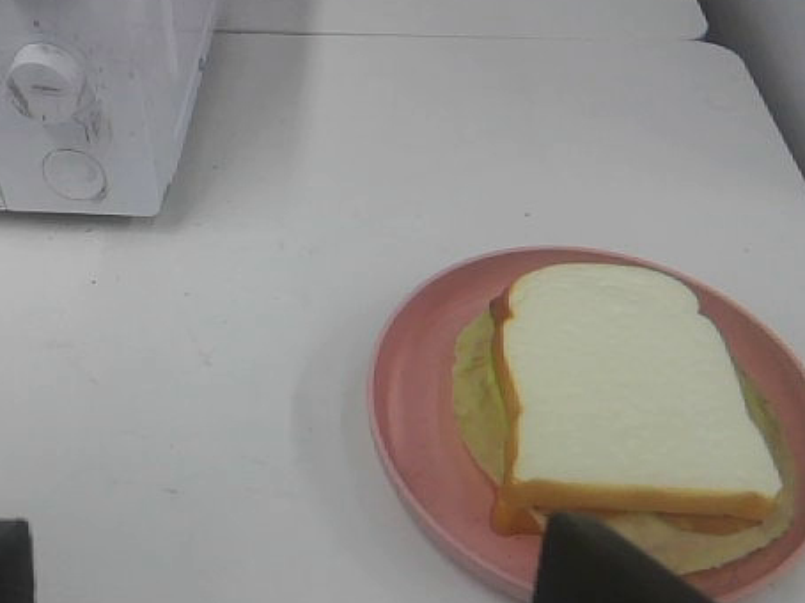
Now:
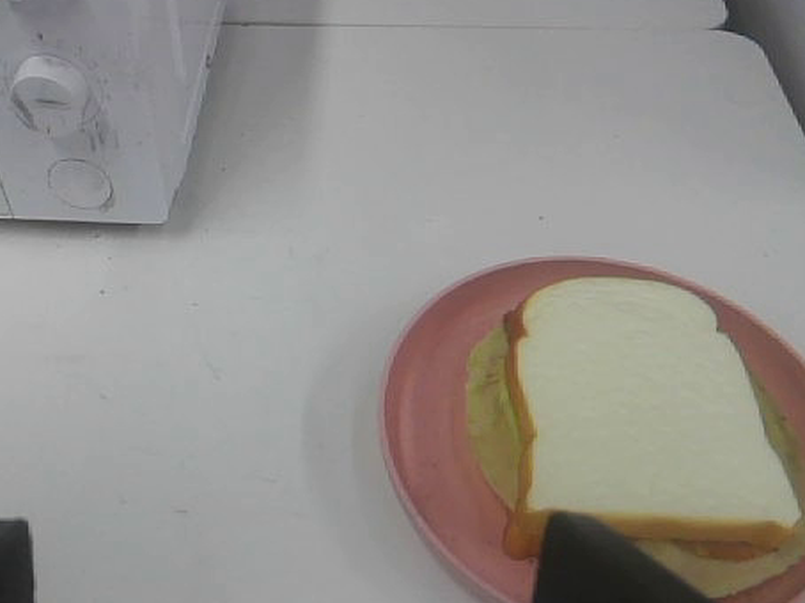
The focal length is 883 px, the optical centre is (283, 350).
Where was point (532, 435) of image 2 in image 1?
[518, 411]
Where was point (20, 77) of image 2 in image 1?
[16, 63]
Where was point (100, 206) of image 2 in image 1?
[93, 197]
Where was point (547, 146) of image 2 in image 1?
[532, 147]
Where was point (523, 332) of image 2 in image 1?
[510, 314]
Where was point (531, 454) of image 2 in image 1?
[517, 429]
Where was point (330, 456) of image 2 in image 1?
[319, 438]
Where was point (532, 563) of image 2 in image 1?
[519, 539]
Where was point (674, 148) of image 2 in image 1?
[657, 149]
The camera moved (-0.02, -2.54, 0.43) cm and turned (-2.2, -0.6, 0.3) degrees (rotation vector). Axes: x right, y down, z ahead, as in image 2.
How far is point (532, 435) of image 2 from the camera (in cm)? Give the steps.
Same point in image 1: (518, 411)
Lens distortion: small
Corrected for the turn = (518, 411) rotated by (2.2, 0.6, -0.3) degrees = (528, 376)
Shift in y = 376 - 435 = -59 px
Pixels from centre = 376 - 350 = 26 px
Depth = (focal length · move down - pixels from centre · move ahead) / shift = (883 · (-2.54) - 26 · 0.43) / (-59) = (-2242.82 - 11.18) / (-59) = -2254 / (-59) = 38.2 cm
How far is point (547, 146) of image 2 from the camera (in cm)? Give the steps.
Same point in image 1: (532, 147)
Lens distortion: small
Corrected for the turn = (532, 147) rotated by (2.2, 0.6, -0.3) degrees = (543, 109)
Shift in y = 109 - 146 = -37 px
Pixels from centre = 109 - 350 = -241 px
Depth = (focal length · move down - pixels from centre · move ahead) / shift = (883 · (-2.54) - (-241) · 0.43) / (-37) = (-2242.82 - (-103.63)) / (-37) = -2139.19 / (-37) = 57.8 cm
